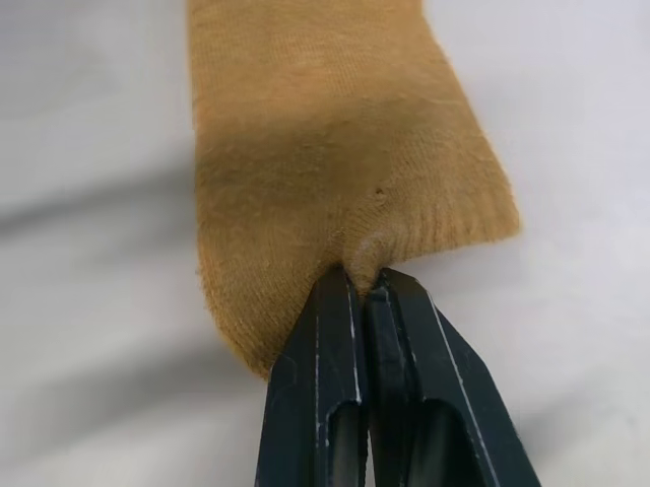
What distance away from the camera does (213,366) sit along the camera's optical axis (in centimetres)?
8.7

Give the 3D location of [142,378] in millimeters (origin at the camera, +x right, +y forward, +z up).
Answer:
(-39, 89, -30)

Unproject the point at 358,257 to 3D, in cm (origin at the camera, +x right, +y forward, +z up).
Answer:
(0.9, 9.1, -0.3)

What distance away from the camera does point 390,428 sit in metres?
0.062

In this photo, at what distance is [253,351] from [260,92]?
67 mm

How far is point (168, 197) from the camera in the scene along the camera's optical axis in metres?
0.100

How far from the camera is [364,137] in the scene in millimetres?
104

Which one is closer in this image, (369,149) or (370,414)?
(370,414)

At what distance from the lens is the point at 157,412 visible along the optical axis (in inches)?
3.43

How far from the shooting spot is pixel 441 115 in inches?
4.25

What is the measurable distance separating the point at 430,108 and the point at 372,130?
0.018 meters

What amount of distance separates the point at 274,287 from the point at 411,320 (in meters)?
0.034

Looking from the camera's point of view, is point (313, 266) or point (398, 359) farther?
point (313, 266)

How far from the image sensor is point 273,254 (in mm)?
93

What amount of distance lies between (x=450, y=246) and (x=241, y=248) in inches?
1.94

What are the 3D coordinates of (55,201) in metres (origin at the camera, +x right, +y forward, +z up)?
(-0.069, 0.104, 0.011)

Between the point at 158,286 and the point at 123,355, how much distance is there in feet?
0.063

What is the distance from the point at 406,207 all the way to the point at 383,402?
50 mm

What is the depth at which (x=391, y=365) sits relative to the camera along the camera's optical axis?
0.063 meters

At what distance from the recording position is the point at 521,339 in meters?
0.101
